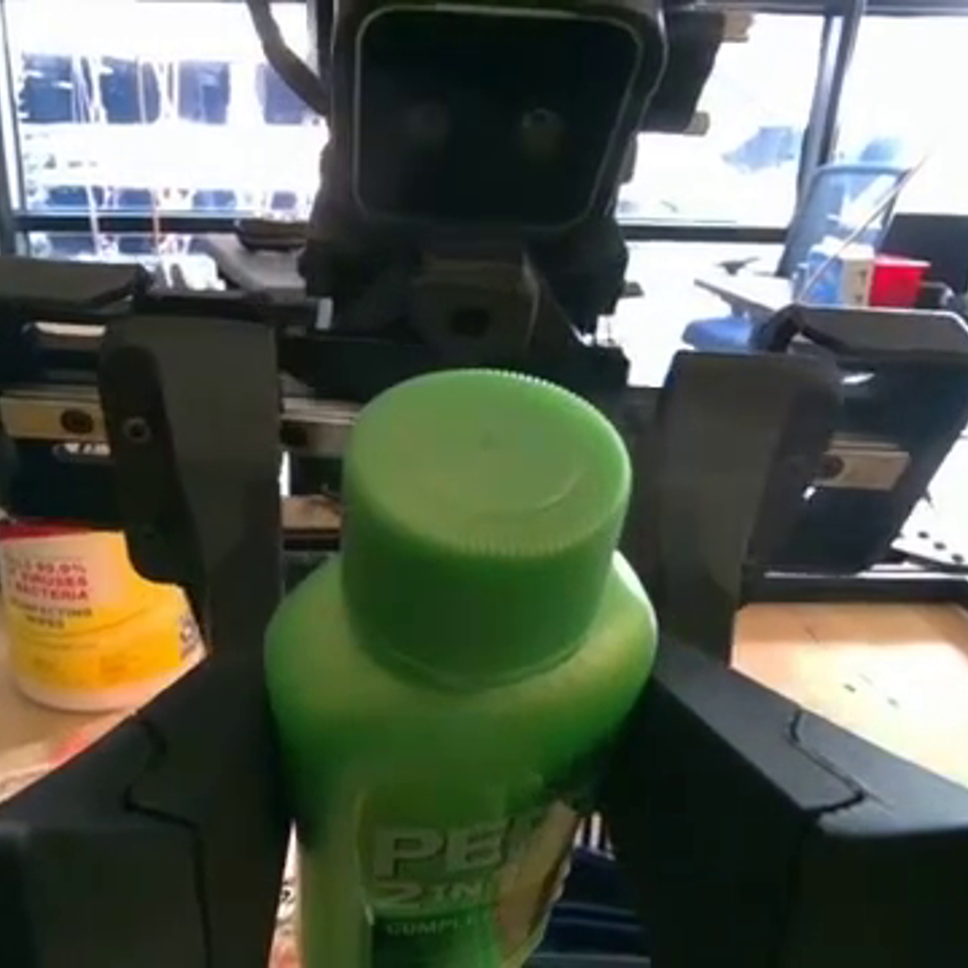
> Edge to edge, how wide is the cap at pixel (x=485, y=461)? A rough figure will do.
approx. 2 centimetres
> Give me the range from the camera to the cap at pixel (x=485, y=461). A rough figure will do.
approx. 7 centimetres
